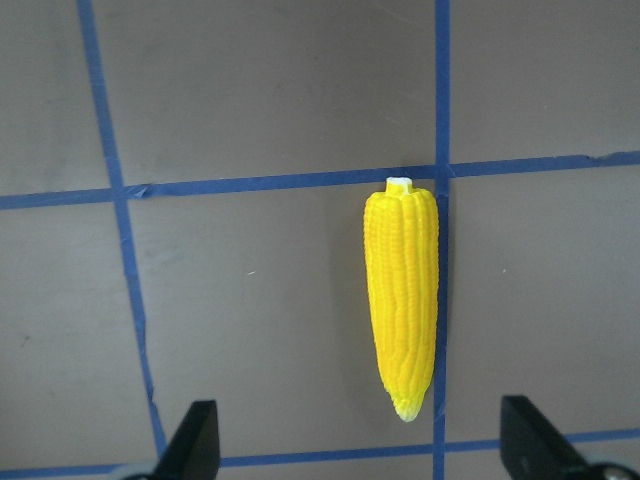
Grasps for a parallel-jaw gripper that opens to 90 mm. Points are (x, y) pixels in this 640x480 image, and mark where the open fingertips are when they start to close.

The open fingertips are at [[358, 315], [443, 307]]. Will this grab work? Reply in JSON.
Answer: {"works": true}

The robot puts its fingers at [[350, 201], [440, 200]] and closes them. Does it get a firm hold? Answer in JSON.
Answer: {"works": false, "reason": "off_balance"}

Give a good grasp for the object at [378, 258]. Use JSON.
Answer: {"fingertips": [[353, 305], [445, 299]]}

